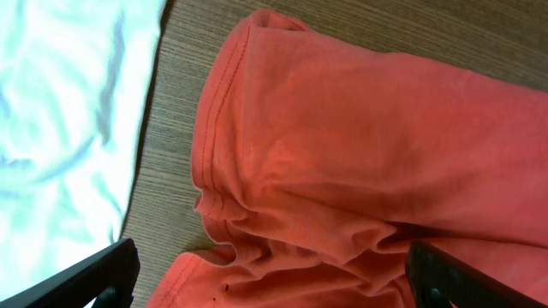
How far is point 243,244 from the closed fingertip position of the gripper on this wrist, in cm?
9.4

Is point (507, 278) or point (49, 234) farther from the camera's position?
point (507, 278)

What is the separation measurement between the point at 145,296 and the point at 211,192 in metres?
0.084

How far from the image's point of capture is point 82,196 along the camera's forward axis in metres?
0.168

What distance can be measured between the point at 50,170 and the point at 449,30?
0.272 m

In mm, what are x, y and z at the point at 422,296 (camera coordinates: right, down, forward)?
(46, 44, 85)

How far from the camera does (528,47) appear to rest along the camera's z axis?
20.1 cm

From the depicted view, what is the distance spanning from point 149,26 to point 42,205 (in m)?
0.124

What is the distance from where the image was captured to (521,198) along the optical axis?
0.673 feet

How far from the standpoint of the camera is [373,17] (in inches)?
7.24

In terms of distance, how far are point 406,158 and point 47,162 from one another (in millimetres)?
227

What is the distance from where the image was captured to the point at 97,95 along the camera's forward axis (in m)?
0.161

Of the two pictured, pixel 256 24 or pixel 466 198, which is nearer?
pixel 256 24

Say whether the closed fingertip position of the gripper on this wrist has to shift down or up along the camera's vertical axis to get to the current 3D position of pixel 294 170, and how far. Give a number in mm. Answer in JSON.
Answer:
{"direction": "up", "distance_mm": 23}

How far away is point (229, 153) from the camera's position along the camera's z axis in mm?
176

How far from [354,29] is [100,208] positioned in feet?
0.651

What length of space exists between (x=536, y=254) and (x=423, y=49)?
7.12 inches

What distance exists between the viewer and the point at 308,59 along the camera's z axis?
17.7 centimetres

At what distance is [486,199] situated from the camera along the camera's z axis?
20.1 cm

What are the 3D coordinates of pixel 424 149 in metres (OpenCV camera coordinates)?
(0.106, -0.004, 0.195)

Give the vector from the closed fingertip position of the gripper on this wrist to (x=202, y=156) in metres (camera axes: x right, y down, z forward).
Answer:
(-0.044, -0.033, 0.081)

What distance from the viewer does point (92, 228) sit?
0.170 metres

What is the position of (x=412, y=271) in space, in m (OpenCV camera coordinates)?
(0.046, 0.039, 0.092)

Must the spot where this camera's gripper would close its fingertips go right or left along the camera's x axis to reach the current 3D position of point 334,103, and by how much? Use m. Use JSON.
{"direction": "right", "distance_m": 0.041}
